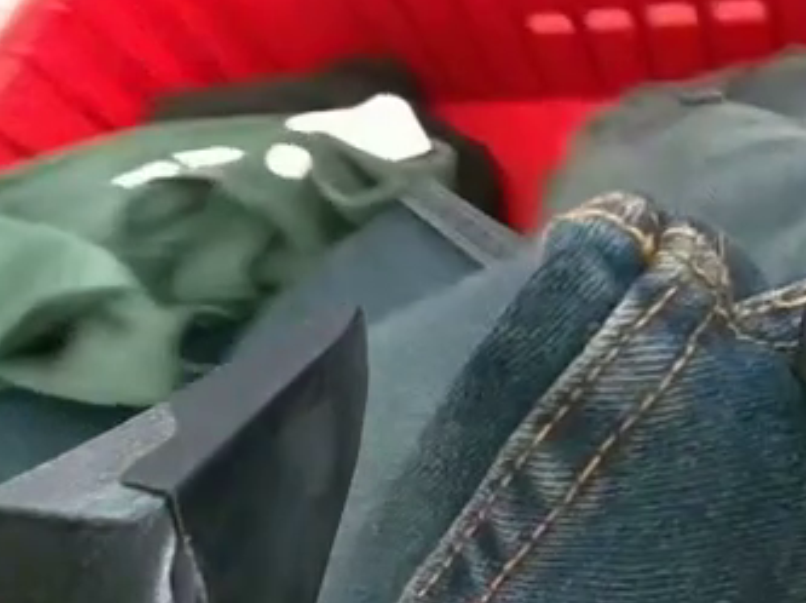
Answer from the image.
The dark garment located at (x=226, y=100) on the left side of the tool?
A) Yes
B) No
A)
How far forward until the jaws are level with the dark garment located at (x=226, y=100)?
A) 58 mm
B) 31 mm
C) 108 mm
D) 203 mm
D)
